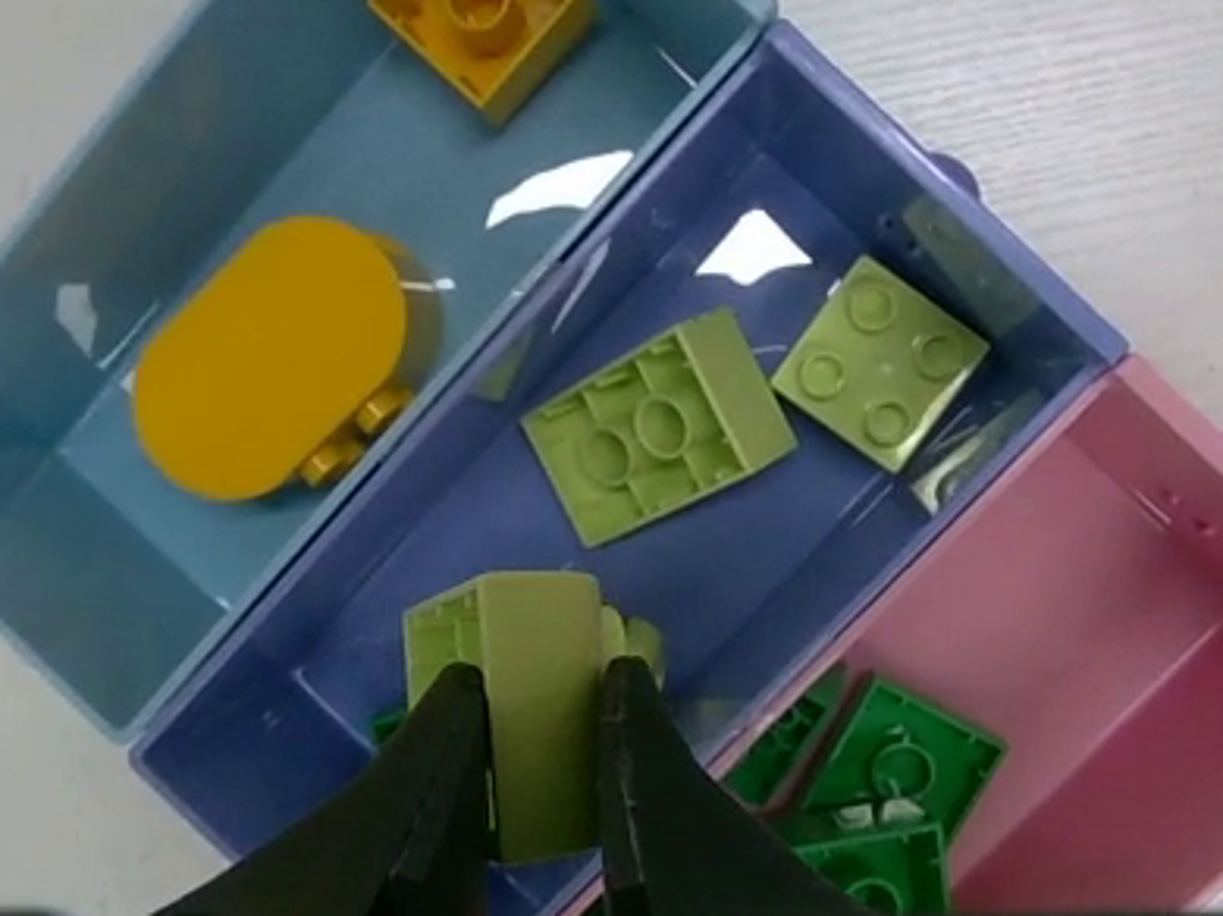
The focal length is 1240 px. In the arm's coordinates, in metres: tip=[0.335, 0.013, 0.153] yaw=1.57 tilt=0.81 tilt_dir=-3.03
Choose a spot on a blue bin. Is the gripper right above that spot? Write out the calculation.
Blue bin: at (286, 101)
Where the gripper would land: (552, 686)
Gap right in the picture ≈ -0.068 m
Gap up in the picture ≈ 0.099 m
Picture right, in the arm's axes = (cos(yaw), sin(yaw)) = (cos(1.57), sin(1.57)) = (0.001, 1.000)
Picture up, in the arm's axes = (-sin(yaw), cos(yaw)) = (-1.000, 0.001)
Move = gap right · picture right + gap up · picture up = -0.068 · (0.001, 1.000) + 0.099 · (-1.000, 0.001) = (-0.099, -0.068) m
Goal = tip + move = (0.335, 0.013) + (-0.099, -0.068) = (0.236, -0.055) m
Length of the move = √((-0.099)² + (-0.068)²) = 0.120 m
Lined up (within 0.02 m)? 0.120 ≥ 0.02, so no
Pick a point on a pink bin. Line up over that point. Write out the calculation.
Pink bin: at (1186, 666)
Where the gripper would land: (552, 686)
Gap right in the picture ≈ 0.115 m
Gap up in the picture ≈ -0.020 m
Picture right, in the arm's axes = (cos(yaw), sin(yaw)) = (cos(1.57), sin(1.57)) = (0.001, 1.000)
Picture up, in the arm's axes = (-sin(yaw), cos(yaw)) = (-1.000, 0.001)
Move = gap right · picture right + gap up · picture up = 0.115 · (0.001, 1.000) + (-0.020) · (-1.000, 0.001) = (0.020, 0.115) m
Goal = tip + move = (0.335, 0.013) + (0.020, 0.115) = (0.355, 0.128) m
Length of the move = √(0.020² + 0.115²) = 0.117 m
Already lined up (within 0.02 m)? 0.117 ≥ 0.02, so no
